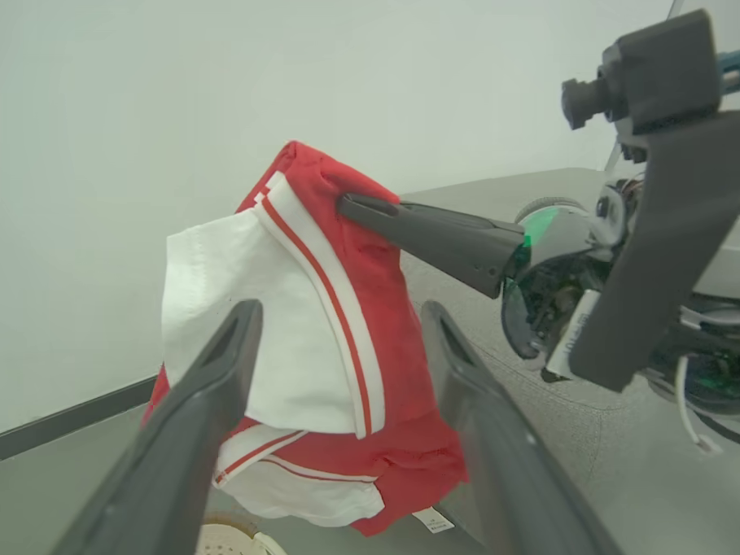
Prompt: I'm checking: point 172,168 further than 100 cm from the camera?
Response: No

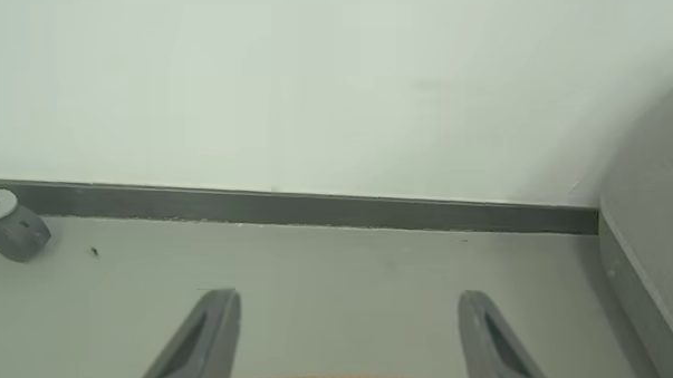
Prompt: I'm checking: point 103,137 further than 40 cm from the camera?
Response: Yes

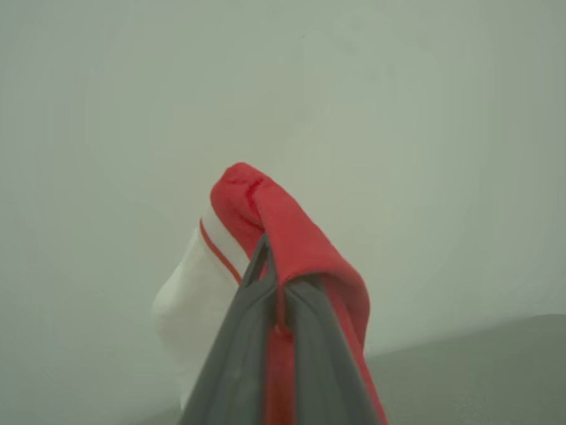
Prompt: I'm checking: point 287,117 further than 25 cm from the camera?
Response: Yes

